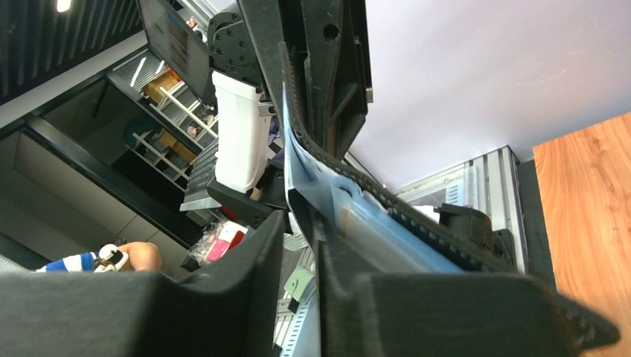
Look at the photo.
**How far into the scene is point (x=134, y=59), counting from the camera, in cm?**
436

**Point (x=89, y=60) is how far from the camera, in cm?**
392

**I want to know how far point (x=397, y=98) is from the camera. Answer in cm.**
64

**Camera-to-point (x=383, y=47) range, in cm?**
58

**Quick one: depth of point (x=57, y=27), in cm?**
326

